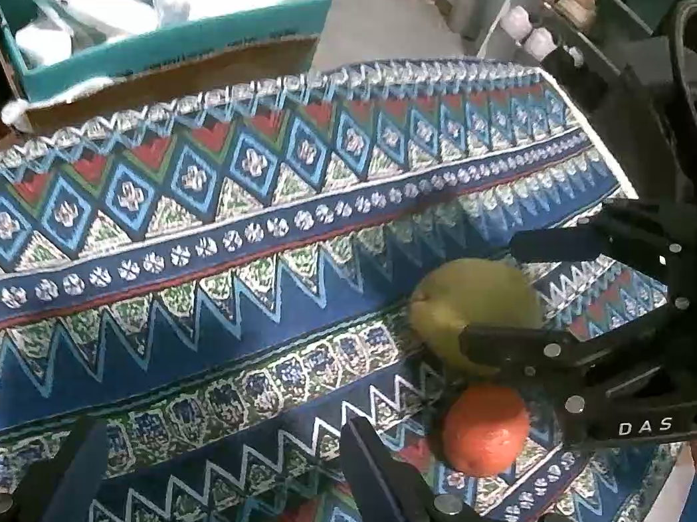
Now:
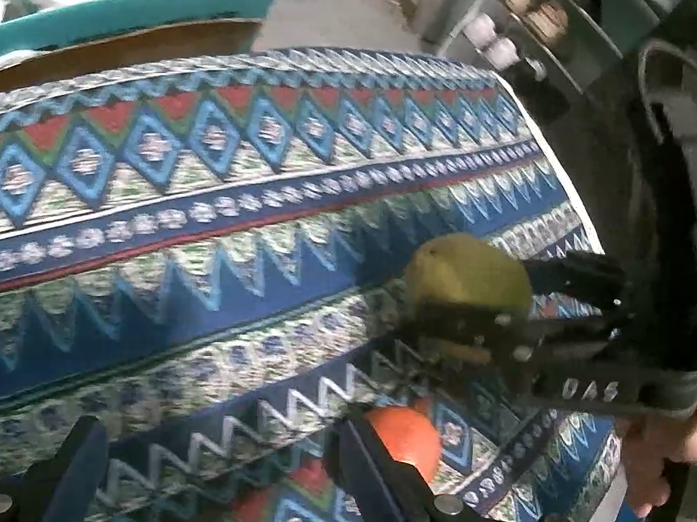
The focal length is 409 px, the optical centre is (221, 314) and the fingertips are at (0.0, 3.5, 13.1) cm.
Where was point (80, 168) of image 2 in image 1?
[190, 184]
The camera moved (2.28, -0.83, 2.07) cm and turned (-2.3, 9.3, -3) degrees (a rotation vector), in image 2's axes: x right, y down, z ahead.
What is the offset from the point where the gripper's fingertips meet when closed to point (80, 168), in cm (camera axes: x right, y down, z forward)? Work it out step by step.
Match in image 1: (190, 184)
Lens distortion: too large to triangulate
Depth ≈ 18.7 cm
Right of the camera ≈ -7.1 cm
Down from the camera ≈ -7.4 cm
Offset = (right, down, depth) − fingertips = (-7.1, -7.4, 18.7) − (0.0, 3.5, 13.1) = (-7.1, -10.9, 5.6) cm
Between the fingers? no
